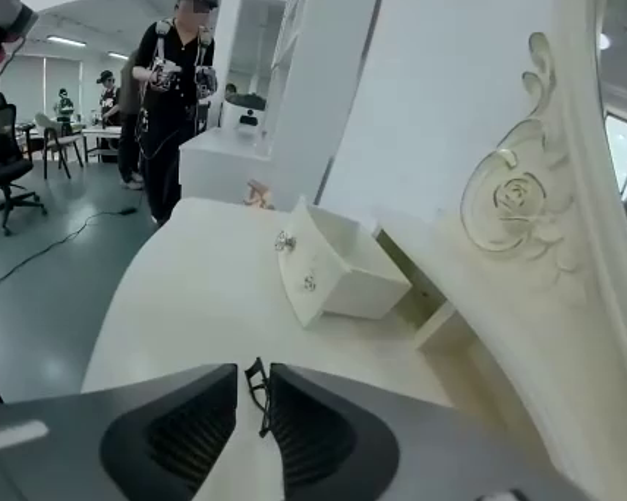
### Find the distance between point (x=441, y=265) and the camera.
Its depth is about 26.1 centimeters.

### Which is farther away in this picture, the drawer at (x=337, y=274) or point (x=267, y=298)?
Point (x=267, y=298) sits farther back.

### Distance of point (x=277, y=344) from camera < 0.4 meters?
yes

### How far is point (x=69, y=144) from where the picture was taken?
Depth: 164.8 centimeters.

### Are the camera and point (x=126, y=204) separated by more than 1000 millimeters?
yes

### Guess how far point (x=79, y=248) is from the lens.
That's 102.2 centimeters.

